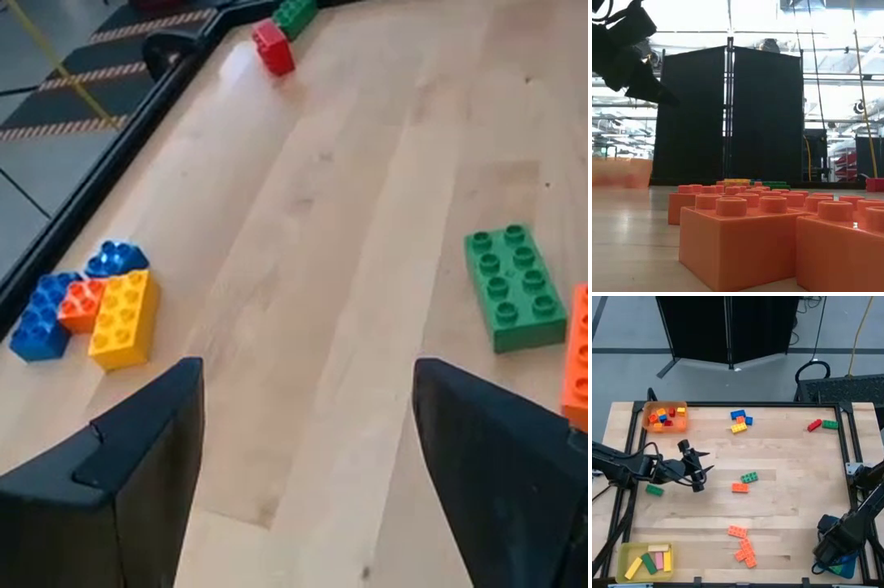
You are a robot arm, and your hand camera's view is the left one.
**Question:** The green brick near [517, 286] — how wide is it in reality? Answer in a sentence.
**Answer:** Edge to edge, the green brick near [517, 286] spans 3.2 centimeters.

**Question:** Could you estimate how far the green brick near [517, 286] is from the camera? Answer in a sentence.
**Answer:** The estimated depth of the green brick near [517, 286] from the camera is 25.0 centimeters.

